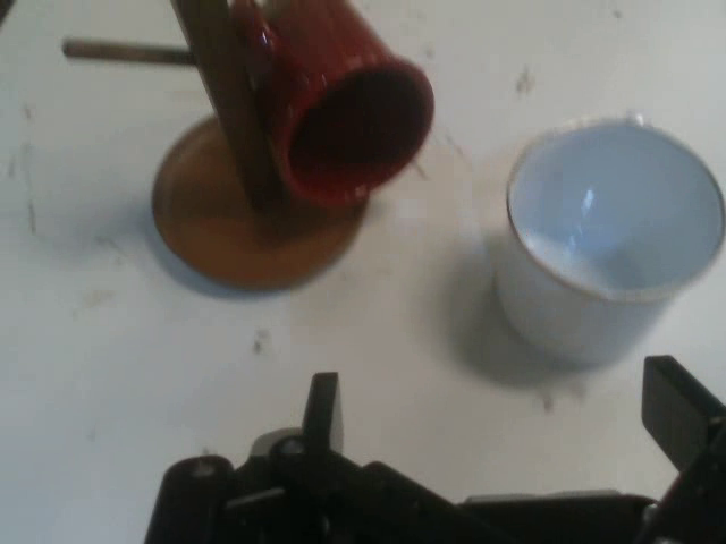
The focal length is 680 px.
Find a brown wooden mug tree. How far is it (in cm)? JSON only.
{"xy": [233, 220], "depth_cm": 45.4}
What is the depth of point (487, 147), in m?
0.489
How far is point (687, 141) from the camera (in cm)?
48.0
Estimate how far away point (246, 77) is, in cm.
36.8
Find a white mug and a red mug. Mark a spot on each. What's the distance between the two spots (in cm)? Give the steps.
White mug: pixel (607, 244), depth ≈ 40.9 cm
Red mug: pixel (340, 112), depth ≈ 44.4 cm
Offset in the image plane ≈ 18.1 cm
Depth offset = 44.4 − 40.9 = 3.5 cm
Total distance = √(offset in the image plane² + depth offset²) = √(18.1² + 3.5²) = 18.4 cm
